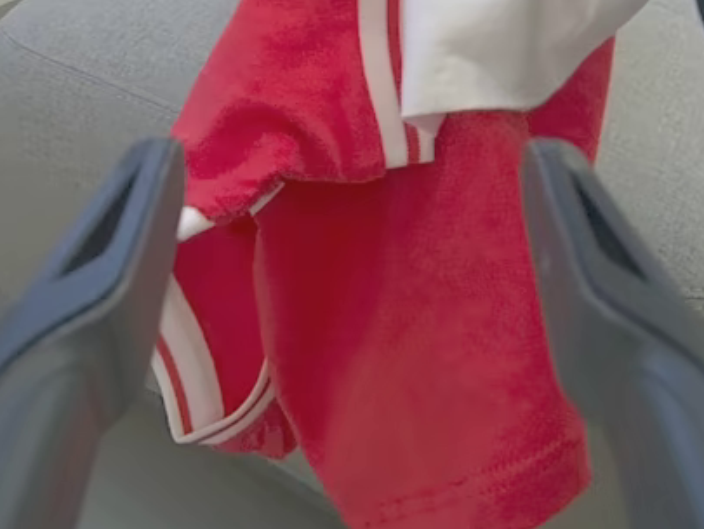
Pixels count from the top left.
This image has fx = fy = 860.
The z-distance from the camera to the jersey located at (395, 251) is 0.23 metres.
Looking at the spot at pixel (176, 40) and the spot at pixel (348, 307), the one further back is the spot at pixel (176, 40).
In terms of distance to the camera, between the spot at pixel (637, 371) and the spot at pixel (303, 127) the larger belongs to the spot at pixel (303, 127).
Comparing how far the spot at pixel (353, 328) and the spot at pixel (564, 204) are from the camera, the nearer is the spot at pixel (564, 204).
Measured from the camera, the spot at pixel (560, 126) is 0.22 metres away.
